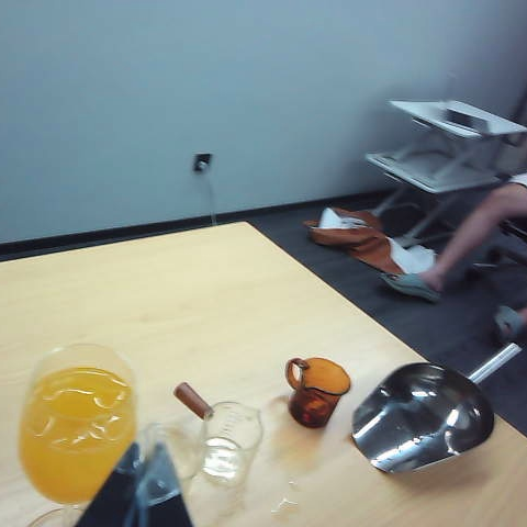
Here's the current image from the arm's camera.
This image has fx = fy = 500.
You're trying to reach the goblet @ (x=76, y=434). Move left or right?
left

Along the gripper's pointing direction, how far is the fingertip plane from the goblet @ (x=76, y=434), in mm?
146

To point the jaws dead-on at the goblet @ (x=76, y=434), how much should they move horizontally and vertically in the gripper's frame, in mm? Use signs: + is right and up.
-61, -153

